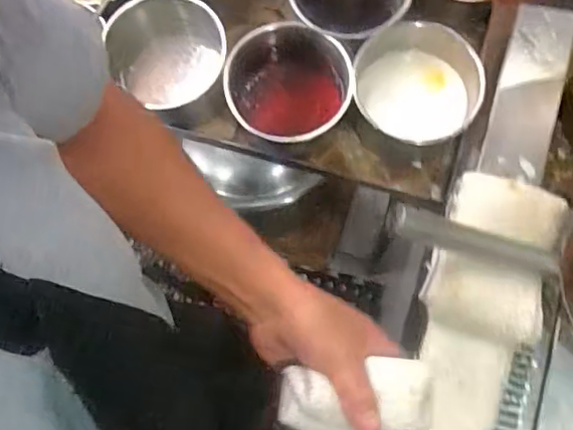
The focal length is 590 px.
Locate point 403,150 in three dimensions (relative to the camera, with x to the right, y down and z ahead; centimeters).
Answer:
(15.0, -8.3, 75.0)

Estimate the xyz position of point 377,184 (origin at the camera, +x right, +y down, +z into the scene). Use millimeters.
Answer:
(115, -39, 744)

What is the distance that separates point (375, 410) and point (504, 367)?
0.252 m

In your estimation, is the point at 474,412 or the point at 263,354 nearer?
the point at 263,354

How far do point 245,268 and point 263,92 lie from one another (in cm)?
36.6

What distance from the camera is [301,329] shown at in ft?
1.432

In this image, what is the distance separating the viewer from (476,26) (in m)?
0.779

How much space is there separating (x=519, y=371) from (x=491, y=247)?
17.9cm

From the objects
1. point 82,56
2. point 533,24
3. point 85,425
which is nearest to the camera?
point 85,425

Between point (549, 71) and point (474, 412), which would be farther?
point (549, 71)

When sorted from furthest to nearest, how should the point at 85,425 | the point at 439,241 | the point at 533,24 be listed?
the point at 533,24 → the point at 439,241 → the point at 85,425

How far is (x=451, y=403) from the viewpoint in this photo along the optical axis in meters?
0.632

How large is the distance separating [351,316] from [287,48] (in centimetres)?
39.4

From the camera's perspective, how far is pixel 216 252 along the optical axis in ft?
1.436

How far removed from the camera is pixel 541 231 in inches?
25.19

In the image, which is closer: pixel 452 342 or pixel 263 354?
pixel 263 354

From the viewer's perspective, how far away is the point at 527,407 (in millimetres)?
683

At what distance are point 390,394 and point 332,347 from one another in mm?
55

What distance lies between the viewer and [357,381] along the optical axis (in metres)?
0.428

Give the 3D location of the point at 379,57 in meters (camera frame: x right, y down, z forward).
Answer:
(0.116, -0.196, 0.733)

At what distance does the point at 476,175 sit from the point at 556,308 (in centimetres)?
19.3

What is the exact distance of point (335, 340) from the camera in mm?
436

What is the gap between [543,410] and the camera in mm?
685
